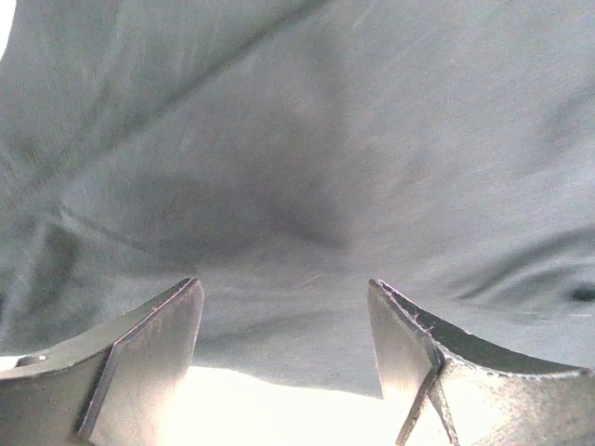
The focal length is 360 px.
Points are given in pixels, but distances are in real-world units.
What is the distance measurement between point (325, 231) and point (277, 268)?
3.0 cm

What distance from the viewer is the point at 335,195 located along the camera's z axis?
155 mm

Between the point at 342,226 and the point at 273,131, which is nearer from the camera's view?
the point at 273,131

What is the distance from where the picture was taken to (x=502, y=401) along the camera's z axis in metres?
0.052

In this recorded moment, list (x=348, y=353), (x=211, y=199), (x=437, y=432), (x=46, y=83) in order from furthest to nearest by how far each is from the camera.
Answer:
(x=348, y=353) > (x=211, y=199) > (x=46, y=83) > (x=437, y=432)

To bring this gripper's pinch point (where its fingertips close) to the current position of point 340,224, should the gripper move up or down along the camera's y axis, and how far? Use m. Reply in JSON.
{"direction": "up", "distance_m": 0.025}

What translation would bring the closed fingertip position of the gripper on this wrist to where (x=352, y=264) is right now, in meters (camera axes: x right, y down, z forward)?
(0.032, -0.006, 0.028)

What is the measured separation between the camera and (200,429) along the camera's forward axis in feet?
0.768

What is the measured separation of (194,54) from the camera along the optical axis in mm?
118

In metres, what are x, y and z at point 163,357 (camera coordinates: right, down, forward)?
(-0.041, 0.038, 0.105)

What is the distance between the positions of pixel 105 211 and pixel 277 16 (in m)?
0.098

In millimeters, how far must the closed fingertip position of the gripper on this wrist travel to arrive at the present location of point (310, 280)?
32

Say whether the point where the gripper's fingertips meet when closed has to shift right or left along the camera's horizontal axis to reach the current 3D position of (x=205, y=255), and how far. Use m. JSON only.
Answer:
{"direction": "left", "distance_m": 0.035}

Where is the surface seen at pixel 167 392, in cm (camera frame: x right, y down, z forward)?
(-4.1, 5.0, 10.9)

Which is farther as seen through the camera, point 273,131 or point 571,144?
point 571,144

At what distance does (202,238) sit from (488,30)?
0.136 m

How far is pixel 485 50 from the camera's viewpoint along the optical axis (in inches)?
5.17

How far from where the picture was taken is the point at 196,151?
13.6cm

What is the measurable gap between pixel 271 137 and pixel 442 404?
10.3 centimetres

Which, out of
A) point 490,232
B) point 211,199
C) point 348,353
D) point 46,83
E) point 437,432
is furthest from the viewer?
point 348,353

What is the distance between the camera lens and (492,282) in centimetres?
19.9

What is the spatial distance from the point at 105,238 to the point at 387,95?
127 millimetres

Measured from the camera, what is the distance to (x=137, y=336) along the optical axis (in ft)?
0.290

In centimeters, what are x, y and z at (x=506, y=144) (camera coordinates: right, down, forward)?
(8.6, -3.5, 15.3)

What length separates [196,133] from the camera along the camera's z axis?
0.434 feet

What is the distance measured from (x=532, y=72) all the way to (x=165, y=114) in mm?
139
